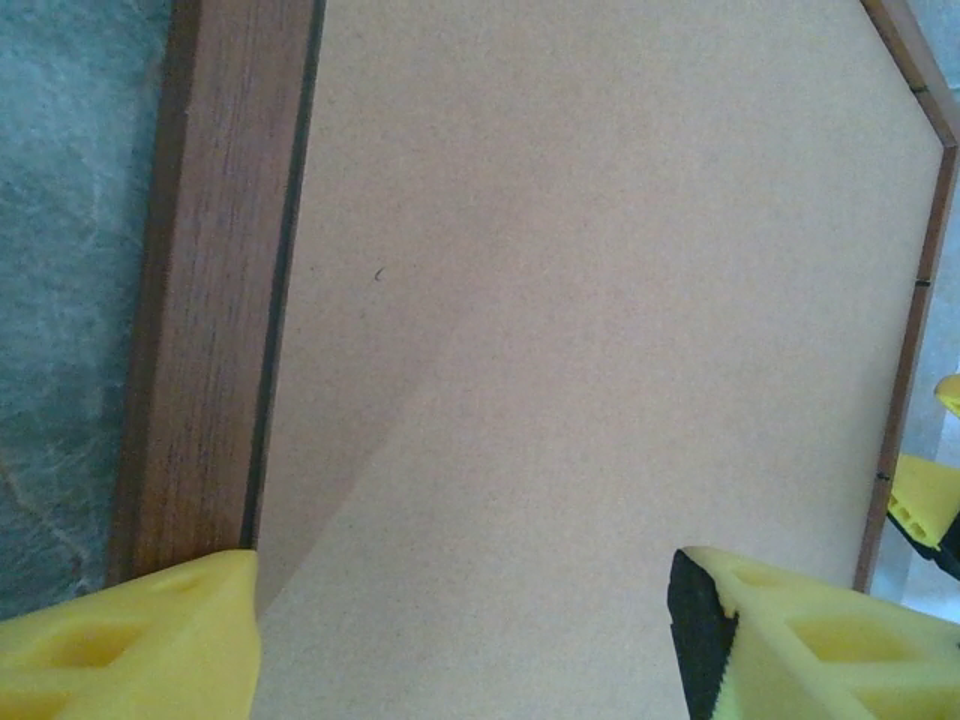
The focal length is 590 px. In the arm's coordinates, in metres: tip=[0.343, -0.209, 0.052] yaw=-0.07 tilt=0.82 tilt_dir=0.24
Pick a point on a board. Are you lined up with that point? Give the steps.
Board: pixel (600, 300)
Spot straight below the gripper: (356, 509)
Gap right in the picture: about 0.081 m
Gap up in the picture: about 0.034 m
Picture right, in the arm's axes = (cos(yaw), sin(yaw)) = (cos(-0.07), sin(-0.07)) = (0.998, -0.070)
Picture up, in the arm's axes = (-sin(yaw), cos(yaw)) = (0.070, 0.998)
Move = gap right * picture right + gap up * picture up = 0.081 * (0.998, -0.070) + 0.034 * (0.070, 0.998) = (0.083, 0.028) m
Target = tip + move = (0.343, -0.209) + (0.083, 0.028) = (0.426, -0.181) m
Distance to move = sqrt(0.083^2 + 0.028^2) = 0.088 m
Lined up (within 0.02 m)? 0.088 >= 0.02, so no
